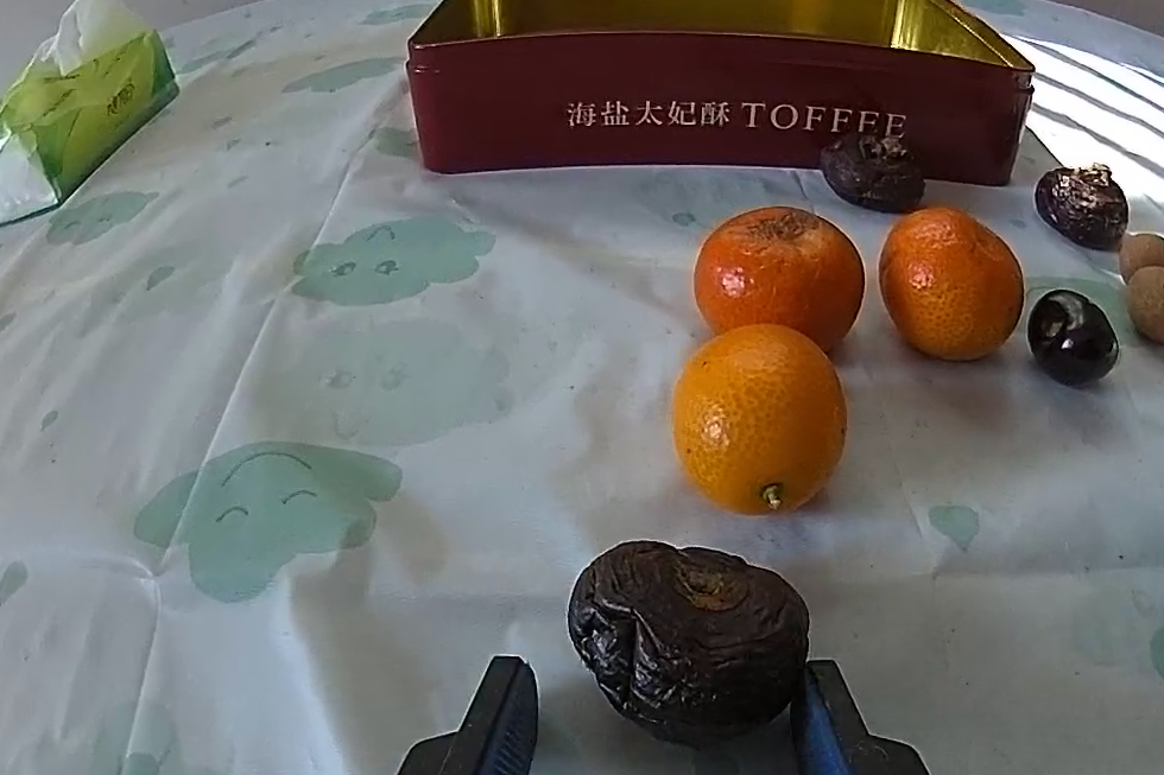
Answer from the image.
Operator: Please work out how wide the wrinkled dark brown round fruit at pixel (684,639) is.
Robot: 0.037 meters.
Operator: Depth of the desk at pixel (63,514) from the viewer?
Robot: 0.148 meters.
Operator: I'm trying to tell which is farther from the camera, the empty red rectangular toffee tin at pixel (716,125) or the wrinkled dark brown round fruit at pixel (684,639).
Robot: The empty red rectangular toffee tin.
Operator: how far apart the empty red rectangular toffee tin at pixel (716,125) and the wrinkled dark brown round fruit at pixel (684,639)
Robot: 0.196 meters.
